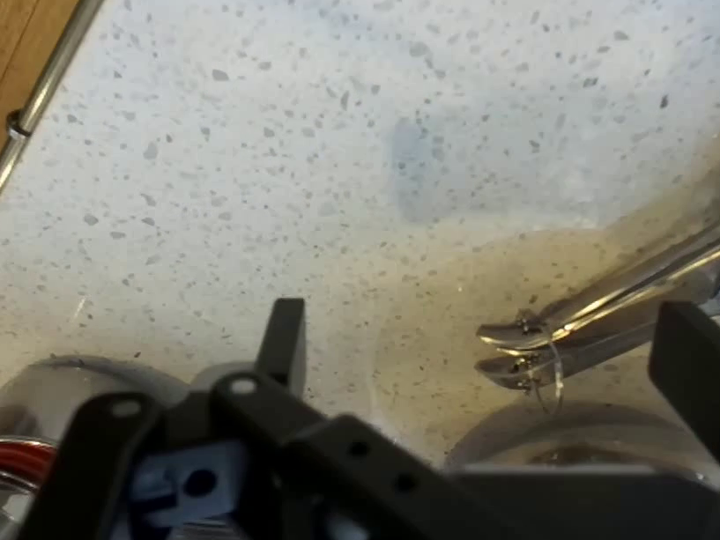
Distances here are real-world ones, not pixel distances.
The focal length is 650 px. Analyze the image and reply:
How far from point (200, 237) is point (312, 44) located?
0.082 meters

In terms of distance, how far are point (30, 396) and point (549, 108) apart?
0.216 m

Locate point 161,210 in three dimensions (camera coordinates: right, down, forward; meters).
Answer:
(-0.069, -0.021, 0.225)

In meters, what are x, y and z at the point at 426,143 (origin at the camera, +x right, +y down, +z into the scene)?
(0.021, -0.041, 0.205)

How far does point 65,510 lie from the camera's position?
85 mm

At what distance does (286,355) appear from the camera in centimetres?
12.8

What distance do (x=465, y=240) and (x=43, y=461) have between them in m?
0.173

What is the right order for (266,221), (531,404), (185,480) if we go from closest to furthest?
1. (185,480)
2. (266,221)
3. (531,404)

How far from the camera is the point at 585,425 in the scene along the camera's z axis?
0.257m

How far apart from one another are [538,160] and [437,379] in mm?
104

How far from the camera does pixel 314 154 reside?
0.688 feet

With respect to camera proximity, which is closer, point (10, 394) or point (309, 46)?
point (309, 46)

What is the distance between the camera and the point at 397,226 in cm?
22.5

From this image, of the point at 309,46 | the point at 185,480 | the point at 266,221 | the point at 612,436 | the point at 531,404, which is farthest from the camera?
the point at 531,404

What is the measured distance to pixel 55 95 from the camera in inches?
7.94

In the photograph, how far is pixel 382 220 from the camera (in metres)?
0.224

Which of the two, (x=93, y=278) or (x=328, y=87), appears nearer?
(x=328, y=87)

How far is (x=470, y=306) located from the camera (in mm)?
244

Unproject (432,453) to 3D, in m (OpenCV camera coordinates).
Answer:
(0.033, 0.083, 0.296)

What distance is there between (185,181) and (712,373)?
16.4cm

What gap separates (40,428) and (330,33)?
175 millimetres

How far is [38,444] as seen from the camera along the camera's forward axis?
23.2 cm

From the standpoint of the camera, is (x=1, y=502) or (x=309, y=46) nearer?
(x=309, y=46)
